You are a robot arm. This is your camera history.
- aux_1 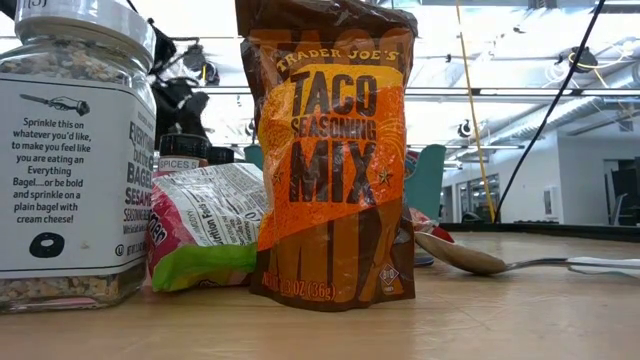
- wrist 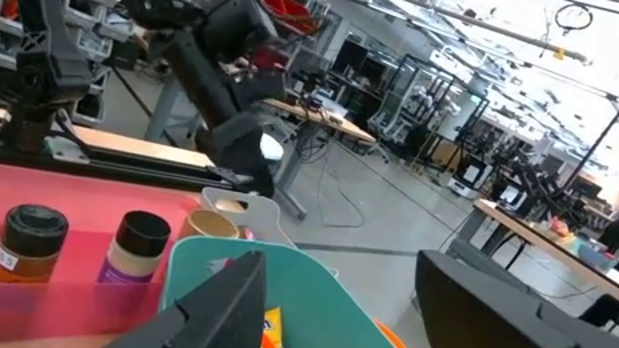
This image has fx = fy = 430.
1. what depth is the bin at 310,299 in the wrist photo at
0.46m
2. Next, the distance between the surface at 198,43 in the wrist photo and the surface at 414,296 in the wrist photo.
2.85m
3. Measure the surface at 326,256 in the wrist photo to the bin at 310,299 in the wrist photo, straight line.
2.47m
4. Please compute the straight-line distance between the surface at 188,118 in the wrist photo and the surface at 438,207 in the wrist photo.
3.35m
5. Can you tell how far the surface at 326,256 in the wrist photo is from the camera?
2.90m
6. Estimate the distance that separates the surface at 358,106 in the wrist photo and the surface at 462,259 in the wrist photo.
3.42m
